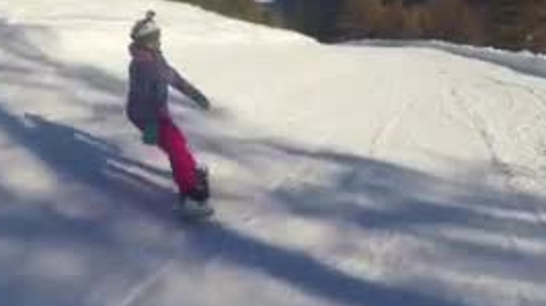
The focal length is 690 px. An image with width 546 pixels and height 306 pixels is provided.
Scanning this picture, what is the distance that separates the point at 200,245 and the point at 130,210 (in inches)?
35.0

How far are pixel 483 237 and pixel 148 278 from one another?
2433 millimetres

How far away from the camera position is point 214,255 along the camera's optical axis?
4.78 meters

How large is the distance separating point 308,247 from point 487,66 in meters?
17.9

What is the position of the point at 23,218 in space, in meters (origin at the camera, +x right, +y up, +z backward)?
(-1.91, -0.50, -5.14)

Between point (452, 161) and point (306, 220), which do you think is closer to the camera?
point (306, 220)

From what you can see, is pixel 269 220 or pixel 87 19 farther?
pixel 87 19

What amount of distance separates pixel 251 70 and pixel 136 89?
24.4 ft

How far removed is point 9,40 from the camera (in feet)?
33.3

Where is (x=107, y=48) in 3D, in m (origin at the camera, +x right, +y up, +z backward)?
(-2.86, 1.81, -11.74)

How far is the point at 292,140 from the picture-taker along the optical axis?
26.1ft

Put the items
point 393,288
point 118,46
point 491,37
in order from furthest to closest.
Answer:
point 491,37 → point 118,46 → point 393,288

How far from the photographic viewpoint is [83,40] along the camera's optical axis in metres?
11.5

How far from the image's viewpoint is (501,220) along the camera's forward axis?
18.0 ft

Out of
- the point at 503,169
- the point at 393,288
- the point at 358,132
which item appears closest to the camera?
the point at 393,288

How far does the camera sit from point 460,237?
17.0 feet

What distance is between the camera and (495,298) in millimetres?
4203

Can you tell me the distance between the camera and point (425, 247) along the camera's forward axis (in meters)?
4.97

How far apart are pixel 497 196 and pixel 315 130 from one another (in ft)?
9.32

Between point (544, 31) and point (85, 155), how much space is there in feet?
139

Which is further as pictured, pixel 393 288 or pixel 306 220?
pixel 306 220

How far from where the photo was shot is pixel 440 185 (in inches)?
251

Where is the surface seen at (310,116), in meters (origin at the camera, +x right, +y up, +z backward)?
(0.49, 0.49, -9.37)
